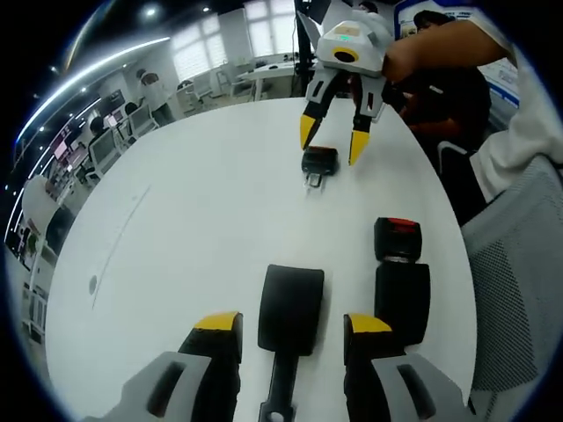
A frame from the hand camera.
Looking through the camera, pixel (281,190) is about twenty-five centimetres away.
The image puts pixel (319,212) at a depth of twenty-two centimetres.
The camera depth at pixel (354,250) is nineteen centimetres.
From where the picture was taken, pixel (306,143) is about twenty-four centimetres away.
The camera sees pixel (275,360) at a depth of twelve centimetres.
From the viewpoint of this photo, pixel (330,99) is twenty-one centimetres away.
